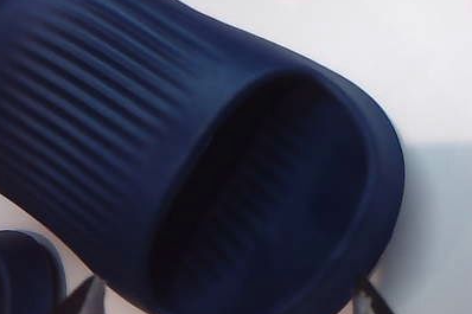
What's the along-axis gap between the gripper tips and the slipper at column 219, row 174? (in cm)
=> 8.4cm.
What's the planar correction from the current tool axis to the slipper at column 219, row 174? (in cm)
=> Left 1.5cm; down 4.9cm.
